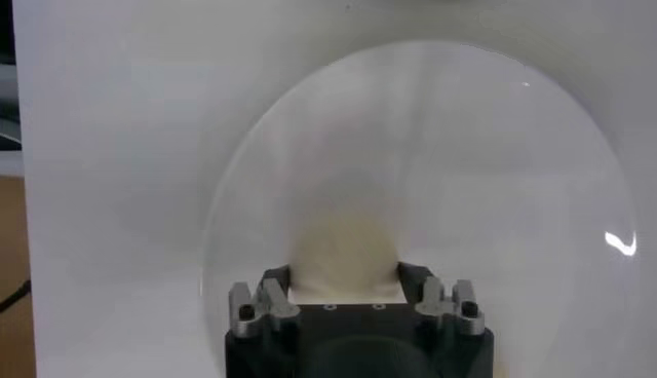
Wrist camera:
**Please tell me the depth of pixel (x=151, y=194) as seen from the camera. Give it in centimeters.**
The range from the camera to pixel (x=151, y=194) is 23.1 centimeters.

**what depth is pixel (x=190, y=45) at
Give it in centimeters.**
The distance from the camera to pixel (x=190, y=45) is 22.9 centimeters.

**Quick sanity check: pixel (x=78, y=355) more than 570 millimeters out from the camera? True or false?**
False

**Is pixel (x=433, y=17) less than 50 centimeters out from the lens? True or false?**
True

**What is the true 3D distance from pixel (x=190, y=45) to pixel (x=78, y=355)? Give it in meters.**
The 3D distance between pixel (x=190, y=45) and pixel (x=78, y=355) comes to 0.226 meters.

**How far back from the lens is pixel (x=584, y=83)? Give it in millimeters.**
Pixel (x=584, y=83) sits 264 millimeters from the camera.

